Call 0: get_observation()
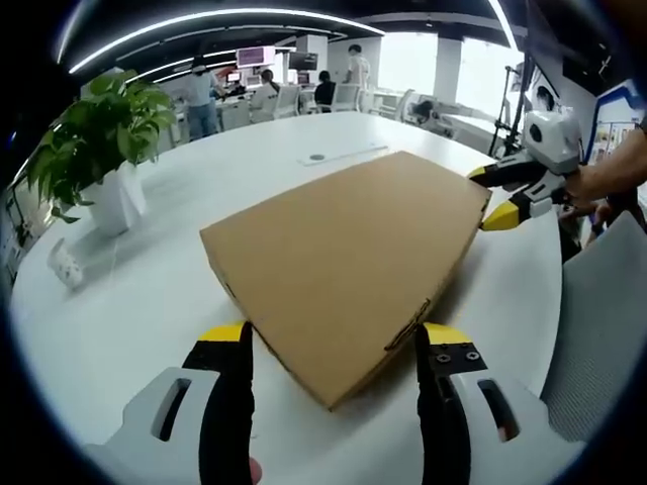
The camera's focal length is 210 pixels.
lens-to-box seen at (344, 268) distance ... 12.6cm
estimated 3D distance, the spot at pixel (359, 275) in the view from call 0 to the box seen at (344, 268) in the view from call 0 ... 1.0cm
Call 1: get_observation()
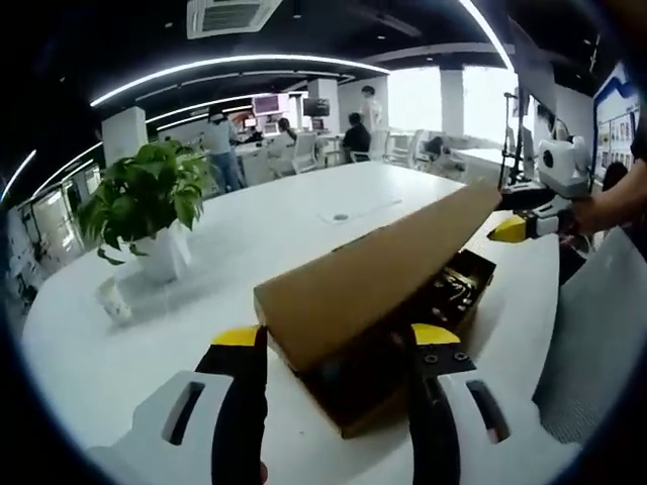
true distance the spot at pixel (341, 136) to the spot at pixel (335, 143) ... 39.0cm
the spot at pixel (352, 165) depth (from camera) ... 124.7cm
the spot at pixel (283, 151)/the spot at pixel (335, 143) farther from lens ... the spot at pixel (335, 143)
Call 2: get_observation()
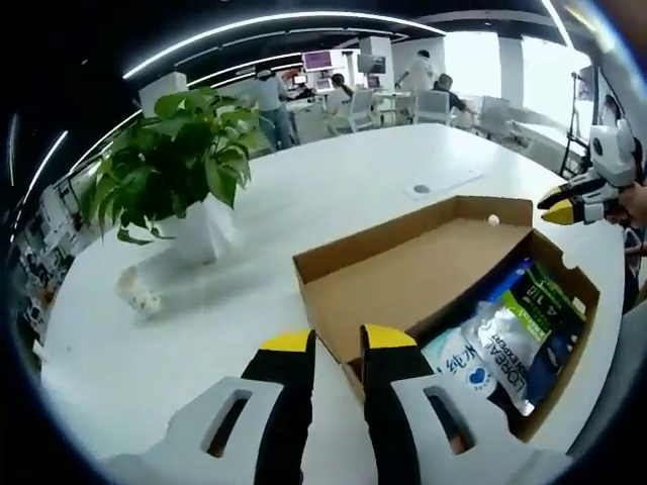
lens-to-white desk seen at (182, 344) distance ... 23.4cm
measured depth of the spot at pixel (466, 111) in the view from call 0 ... 337.4cm
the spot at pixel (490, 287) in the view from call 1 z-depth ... 32.0cm
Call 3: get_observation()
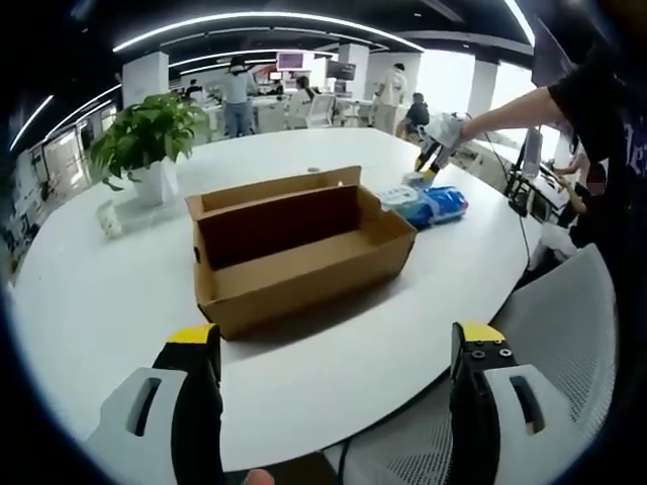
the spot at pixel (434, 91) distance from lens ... 419.1cm
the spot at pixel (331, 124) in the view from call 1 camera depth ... 585.9cm
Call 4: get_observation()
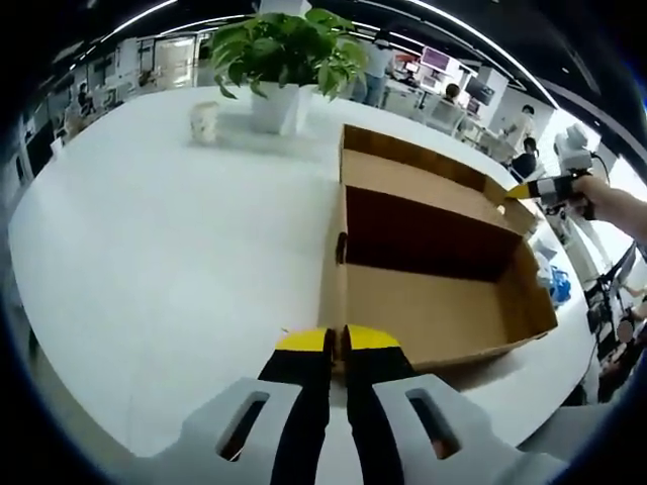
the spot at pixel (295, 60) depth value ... 30.1cm
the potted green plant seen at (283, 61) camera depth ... 29.7cm
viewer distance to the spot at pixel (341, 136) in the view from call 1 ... 378.8cm
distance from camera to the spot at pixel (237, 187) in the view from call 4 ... 30.2cm
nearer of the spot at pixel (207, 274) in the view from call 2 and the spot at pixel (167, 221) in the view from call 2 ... the spot at pixel (167, 221) in the view from call 2
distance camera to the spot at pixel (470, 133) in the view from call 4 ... 323.8cm
